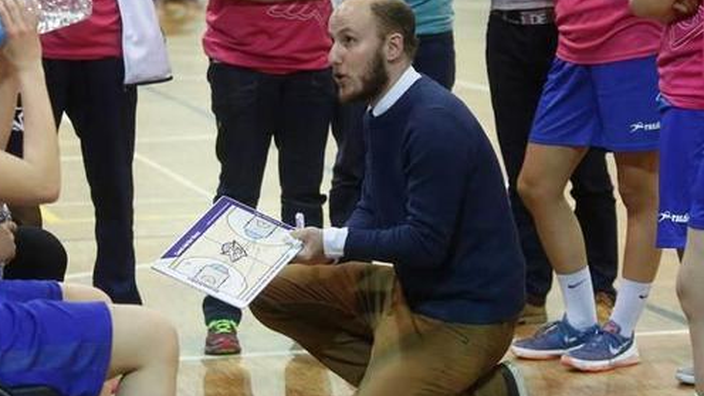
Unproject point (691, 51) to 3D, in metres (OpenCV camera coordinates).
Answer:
(0.79, -0.34, 7.93)

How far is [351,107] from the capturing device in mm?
10559

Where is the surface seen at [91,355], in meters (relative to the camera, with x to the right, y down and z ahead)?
(-0.48, 0.29, 6.26)

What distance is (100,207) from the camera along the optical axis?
32.3 ft

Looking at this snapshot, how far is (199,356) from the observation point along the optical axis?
9924mm

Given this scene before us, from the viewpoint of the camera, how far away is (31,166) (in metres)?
6.26

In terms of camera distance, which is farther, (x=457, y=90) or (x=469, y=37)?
(x=469, y=37)

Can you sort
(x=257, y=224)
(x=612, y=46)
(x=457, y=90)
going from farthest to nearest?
(x=457, y=90), (x=612, y=46), (x=257, y=224)

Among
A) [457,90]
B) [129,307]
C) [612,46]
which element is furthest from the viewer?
[457,90]

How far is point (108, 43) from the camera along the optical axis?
9580 millimetres

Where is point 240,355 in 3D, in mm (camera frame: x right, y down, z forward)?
(-325, 460, 9939)

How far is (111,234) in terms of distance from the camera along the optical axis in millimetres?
9808

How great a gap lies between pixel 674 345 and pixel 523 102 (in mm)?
941

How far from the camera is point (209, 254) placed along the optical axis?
767cm

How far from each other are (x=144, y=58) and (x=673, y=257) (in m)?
3.44

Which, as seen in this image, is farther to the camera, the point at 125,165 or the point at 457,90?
the point at 457,90

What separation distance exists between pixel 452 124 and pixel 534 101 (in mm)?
2534

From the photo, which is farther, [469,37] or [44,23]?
[469,37]

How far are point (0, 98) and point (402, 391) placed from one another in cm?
140

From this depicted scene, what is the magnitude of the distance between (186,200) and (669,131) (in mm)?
6861

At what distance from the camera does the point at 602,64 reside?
31.1 ft

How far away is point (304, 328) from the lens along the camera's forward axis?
864cm

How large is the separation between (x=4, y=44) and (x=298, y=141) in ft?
11.7
